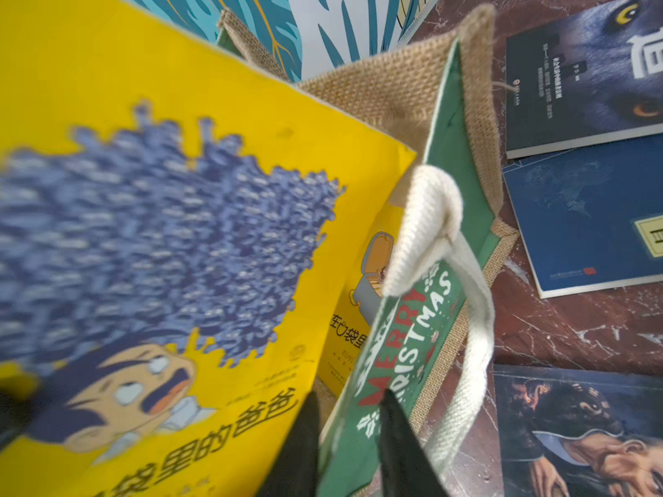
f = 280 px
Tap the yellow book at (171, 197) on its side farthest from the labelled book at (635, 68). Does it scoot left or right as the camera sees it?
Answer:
right
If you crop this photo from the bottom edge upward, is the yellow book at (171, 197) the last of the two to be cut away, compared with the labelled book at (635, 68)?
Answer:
no
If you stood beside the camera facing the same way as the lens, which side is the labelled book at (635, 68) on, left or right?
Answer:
right
